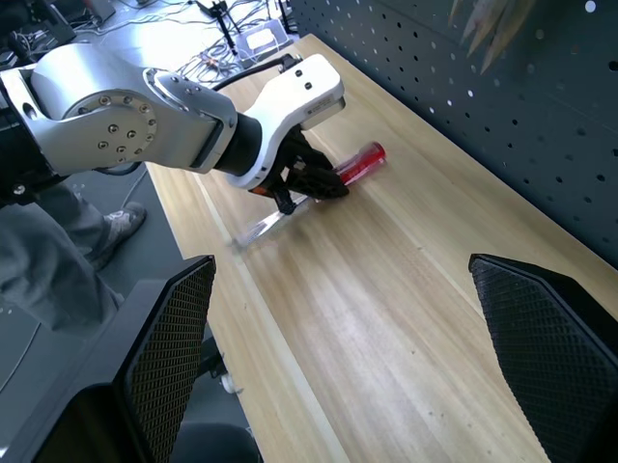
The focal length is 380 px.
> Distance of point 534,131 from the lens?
27.8 cm
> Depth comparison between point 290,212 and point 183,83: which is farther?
point 290,212
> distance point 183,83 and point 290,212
14.1 cm
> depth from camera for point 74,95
20.2 cm
